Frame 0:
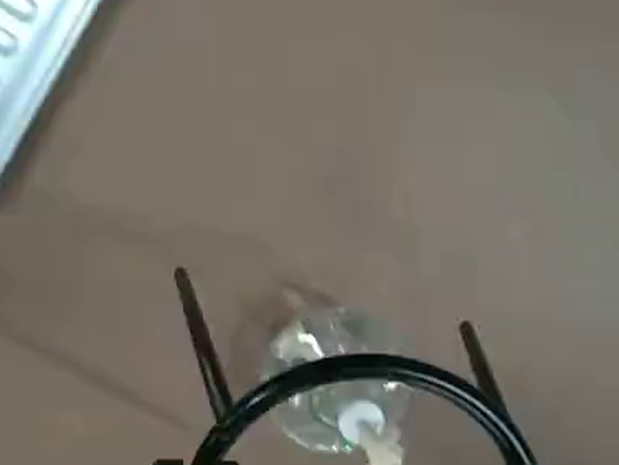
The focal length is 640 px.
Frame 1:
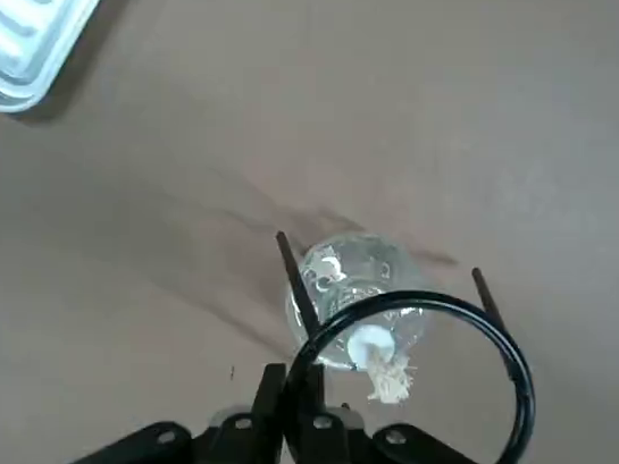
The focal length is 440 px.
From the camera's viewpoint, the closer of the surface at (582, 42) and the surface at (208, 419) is the surface at (582, 42).
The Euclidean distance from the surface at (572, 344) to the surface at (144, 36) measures 32.7 cm.
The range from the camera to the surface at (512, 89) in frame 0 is 36.7 cm.
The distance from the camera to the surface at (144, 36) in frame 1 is 25.0 cm.
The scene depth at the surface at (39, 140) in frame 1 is 26.2 cm.
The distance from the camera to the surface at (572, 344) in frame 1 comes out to 28.6 cm.
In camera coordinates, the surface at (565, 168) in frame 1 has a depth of 26.3 cm.
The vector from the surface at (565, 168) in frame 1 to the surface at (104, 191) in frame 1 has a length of 27.9 cm.
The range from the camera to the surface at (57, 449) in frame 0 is 35.4 cm.
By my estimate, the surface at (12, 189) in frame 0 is 33.1 cm from the camera.
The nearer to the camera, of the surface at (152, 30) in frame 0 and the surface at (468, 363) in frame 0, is the surface at (152, 30) in frame 0.
